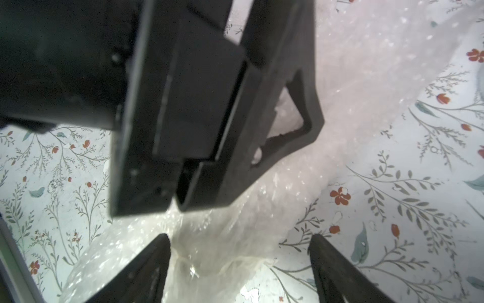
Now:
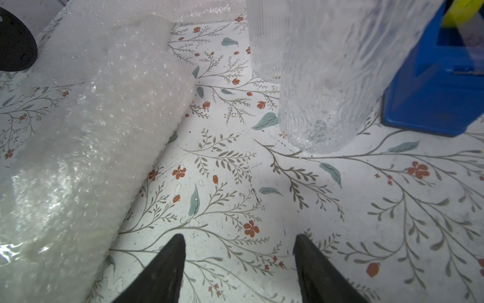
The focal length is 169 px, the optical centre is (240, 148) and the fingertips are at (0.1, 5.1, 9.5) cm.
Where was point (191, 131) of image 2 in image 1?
[362, 147]
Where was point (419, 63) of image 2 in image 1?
out of view
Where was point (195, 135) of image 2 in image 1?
[368, 156]
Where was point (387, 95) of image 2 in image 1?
out of view
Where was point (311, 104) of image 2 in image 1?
out of view
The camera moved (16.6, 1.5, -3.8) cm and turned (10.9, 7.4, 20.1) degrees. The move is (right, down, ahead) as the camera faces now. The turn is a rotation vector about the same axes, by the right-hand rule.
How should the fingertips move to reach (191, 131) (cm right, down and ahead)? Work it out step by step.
Same point in image 1: (362, 147)
Lens distortion: small
With the camera's turn undone = (362, 147) rotated by (-10.9, -7.4, -20.1) degrees = (330, 142)
Disparity in x = 330 − 191 = 139 px
Pixels from centre = 330 − 240 = 90 px
Depth = (focal length × move right − pixels from centre × move ahead) ÷ disparity = (169 × 16.6 − 90 × (-3.8)) ÷ 139 = (2805.4 − (-342)) ÷ 139 = 3147.4 ÷ 139 = 22.6 cm
Right of the camera ≈ -6.6 cm
Down from the camera ≈ -2.1 cm
From the fingertips = (right, down, depth) − fingertips = (-6.6, -2.1, 22.6) − (0.1, 5.1, 9.5) = (-6.7, -7.2, 13.1) cm
Would closing now pinch that exact spot? no
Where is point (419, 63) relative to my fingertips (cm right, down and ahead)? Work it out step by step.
Same point in image 1: out of view, so can't triangulate
Depth ≈ 14.5 cm
Right of the camera ≈ 15.4 cm
Down from the camera ≈ -6.8 cm
From the fingertips = (right, down, depth) − fingertips = (15.4, -6.8, 14.5) − (0.1, 5.1, 9.5) = (15.3, -11.9, 5.0) cm
Would closing now pinch that exact spot? no
